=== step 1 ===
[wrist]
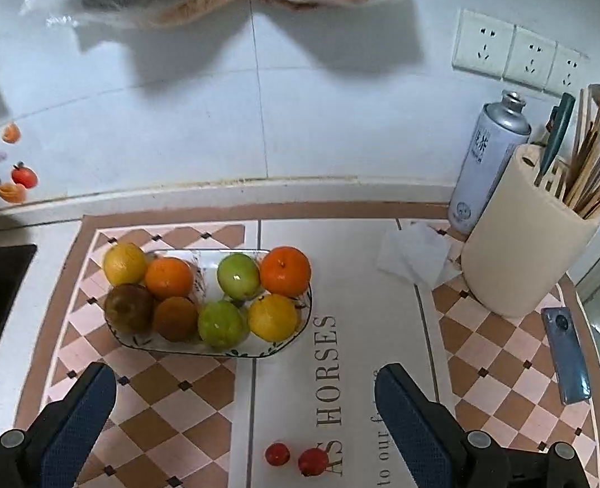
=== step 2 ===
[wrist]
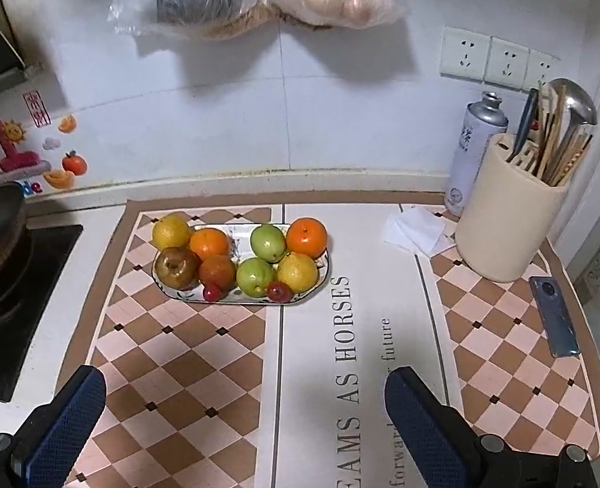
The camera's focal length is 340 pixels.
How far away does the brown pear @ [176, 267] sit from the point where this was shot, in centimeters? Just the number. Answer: 47.0
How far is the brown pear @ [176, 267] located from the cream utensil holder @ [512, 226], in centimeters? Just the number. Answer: 50.1
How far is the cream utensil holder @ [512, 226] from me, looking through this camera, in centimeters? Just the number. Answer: 44.9
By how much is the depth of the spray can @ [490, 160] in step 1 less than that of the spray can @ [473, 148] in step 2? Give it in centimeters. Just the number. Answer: 9.7
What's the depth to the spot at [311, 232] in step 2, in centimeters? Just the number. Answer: 50.4
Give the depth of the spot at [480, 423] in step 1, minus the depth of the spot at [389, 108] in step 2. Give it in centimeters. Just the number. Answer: -21.4
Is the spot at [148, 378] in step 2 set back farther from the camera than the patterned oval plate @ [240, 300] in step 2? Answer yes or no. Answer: no
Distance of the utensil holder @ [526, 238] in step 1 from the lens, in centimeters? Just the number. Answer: 35.6
